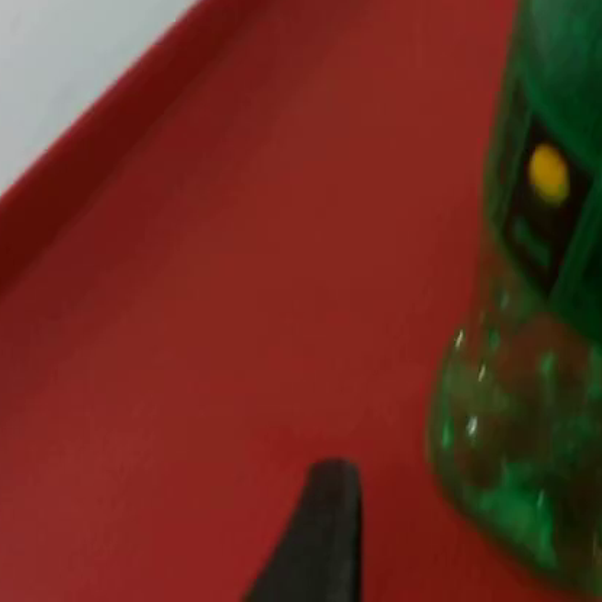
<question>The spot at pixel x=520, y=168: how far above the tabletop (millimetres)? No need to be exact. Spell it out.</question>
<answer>One hundred thirteen millimetres</answer>
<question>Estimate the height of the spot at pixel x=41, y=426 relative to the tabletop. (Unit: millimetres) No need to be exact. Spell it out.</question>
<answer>Zero millimetres</answer>
